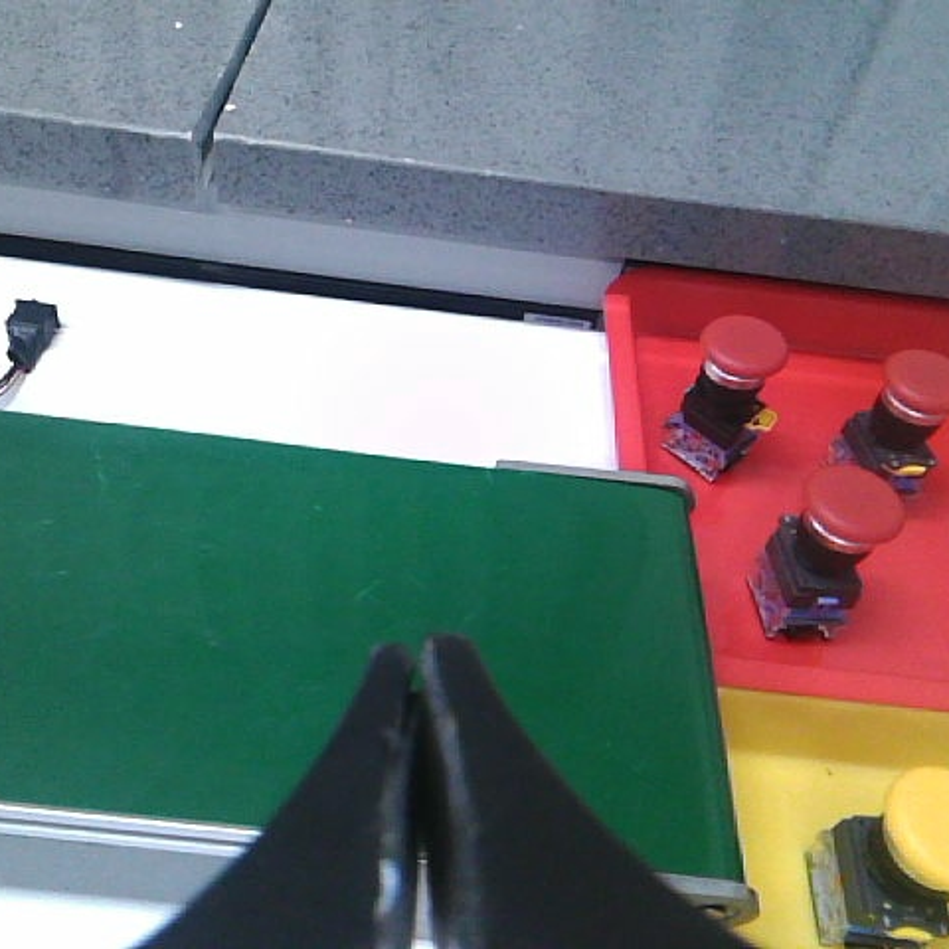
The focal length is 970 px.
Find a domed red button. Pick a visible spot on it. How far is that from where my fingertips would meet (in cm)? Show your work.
Where the fingertips would meet: pixel (436, 719), depth: about 11.7 cm
Domed red button: pixel (744, 346), depth: about 42.7 cm
Forward = object depth - fingertip depth = 42.7 - 11.7 = 31.0 cm
Right of the fingertips: about 14.3 cm
Down from the fingertips: about -7.8 cm
Distance = sqrt(forward^2 + right^2 + down^2) = sqrt(31.0^2 + 14.3^2 + (-7.8)^2) = 35.0 cm
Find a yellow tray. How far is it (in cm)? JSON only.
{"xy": [815, 762], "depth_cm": 38.1}
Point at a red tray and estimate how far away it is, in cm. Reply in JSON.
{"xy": [946, 633], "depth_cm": 42.6}
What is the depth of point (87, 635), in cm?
31.7
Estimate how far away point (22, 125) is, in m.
0.474
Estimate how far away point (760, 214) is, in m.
0.475
